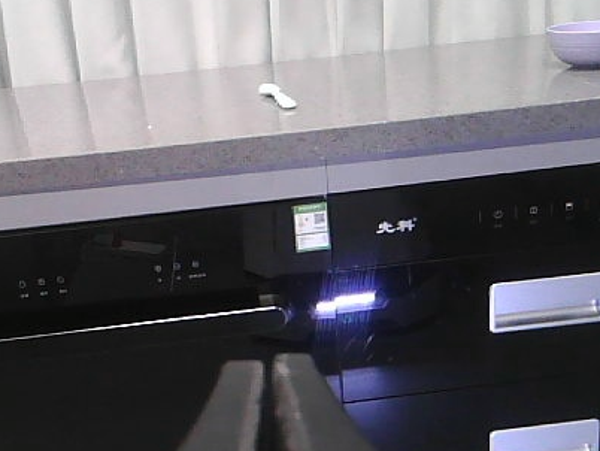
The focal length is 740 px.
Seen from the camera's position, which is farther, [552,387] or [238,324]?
[552,387]

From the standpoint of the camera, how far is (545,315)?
104.9 cm

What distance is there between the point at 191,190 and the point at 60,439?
406mm

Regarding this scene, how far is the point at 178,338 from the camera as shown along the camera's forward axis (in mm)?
970

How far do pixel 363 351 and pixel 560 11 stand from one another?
91.6cm

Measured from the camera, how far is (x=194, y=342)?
993 millimetres

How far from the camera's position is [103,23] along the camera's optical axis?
1446mm

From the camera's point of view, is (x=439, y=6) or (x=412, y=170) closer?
(x=412, y=170)

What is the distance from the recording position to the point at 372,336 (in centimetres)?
103.0

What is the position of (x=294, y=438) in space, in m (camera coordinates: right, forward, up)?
(-0.001, 0.091, -0.026)

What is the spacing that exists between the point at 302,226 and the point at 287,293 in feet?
0.32

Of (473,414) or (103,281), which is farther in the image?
(473,414)

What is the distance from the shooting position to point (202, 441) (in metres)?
0.09

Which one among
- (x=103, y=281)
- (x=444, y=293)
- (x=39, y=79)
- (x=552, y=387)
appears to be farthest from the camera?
(x=39, y=79)

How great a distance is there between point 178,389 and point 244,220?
0.26 m

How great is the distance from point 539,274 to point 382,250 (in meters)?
0.22

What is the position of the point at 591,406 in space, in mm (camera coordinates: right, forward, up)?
(424, 1111, -265)

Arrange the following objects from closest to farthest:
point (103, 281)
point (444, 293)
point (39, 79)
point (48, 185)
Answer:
point (48, 185) → point (103, 281) → point (444, 293) → point (39, 79)

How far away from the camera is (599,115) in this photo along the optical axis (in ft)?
3.08

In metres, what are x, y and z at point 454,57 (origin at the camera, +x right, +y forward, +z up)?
(0.275, 1.338, 0.300)

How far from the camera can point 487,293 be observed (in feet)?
3.37

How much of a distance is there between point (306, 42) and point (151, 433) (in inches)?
33.31

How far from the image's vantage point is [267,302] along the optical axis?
3.202ft
